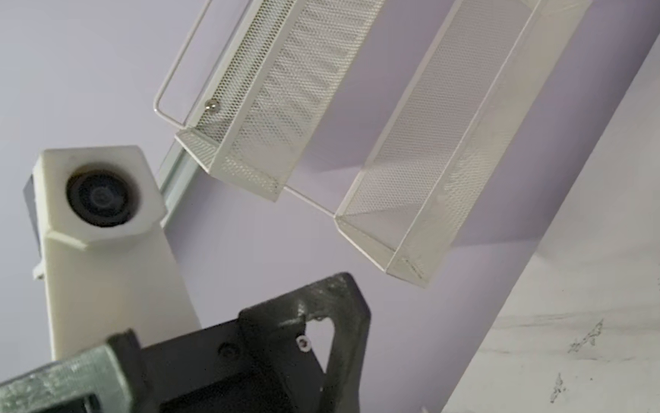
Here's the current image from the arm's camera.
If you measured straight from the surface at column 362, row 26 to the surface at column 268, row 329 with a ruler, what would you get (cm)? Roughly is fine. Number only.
36

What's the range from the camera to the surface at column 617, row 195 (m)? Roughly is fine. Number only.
0.50

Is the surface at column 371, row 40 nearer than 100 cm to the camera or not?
yes

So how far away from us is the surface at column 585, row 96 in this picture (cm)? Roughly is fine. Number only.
62

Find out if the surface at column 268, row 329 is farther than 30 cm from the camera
no

